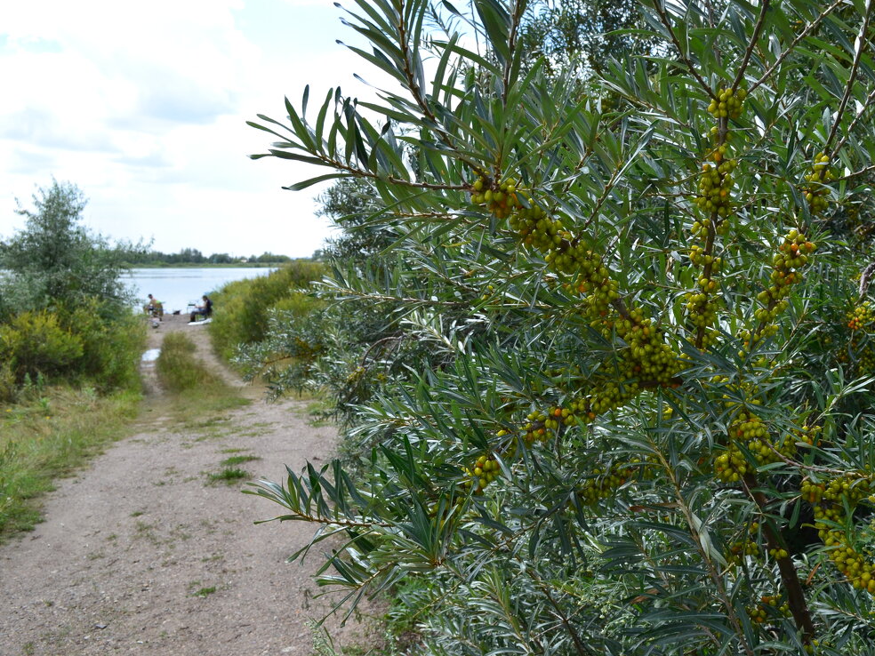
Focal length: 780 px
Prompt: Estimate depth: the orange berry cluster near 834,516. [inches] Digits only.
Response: 33.1

